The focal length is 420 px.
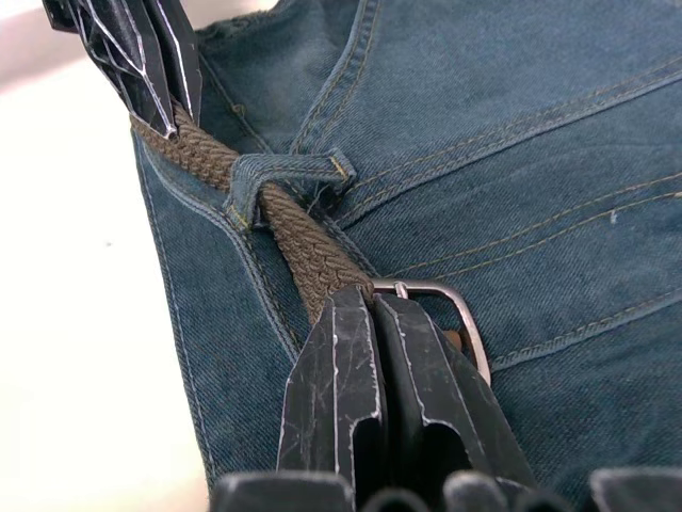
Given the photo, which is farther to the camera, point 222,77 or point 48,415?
point 222,77

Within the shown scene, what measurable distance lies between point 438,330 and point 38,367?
0.140 metres

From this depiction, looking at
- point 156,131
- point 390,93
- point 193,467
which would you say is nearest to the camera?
point 193,467

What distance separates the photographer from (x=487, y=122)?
0.175 meters

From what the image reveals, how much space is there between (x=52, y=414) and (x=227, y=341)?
0.065 m

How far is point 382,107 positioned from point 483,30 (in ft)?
0.234

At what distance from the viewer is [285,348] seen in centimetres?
11.8

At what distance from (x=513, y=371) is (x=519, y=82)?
0.421ft

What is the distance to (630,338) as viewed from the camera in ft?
0.424

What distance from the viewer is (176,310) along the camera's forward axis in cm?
13.5

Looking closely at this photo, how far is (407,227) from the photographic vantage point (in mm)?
151

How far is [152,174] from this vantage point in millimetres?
162

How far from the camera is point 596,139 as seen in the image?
6.56 inches

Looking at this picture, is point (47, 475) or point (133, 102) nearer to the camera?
point (47, 475)

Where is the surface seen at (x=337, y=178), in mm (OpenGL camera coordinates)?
(-2, 27, -152)

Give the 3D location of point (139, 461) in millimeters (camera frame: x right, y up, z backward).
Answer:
(-61, -62, -125)

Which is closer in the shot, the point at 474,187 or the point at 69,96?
the point at 474,187

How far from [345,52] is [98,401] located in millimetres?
171

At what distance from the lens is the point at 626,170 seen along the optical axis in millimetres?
159

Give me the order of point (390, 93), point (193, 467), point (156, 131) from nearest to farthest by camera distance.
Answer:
point (193, 467), point (156, 131), point (390, 93)

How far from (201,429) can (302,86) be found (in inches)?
5.59

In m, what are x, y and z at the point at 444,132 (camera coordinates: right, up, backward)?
(0.042, 0.050, -0.172)

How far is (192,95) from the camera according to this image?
0.485 feet
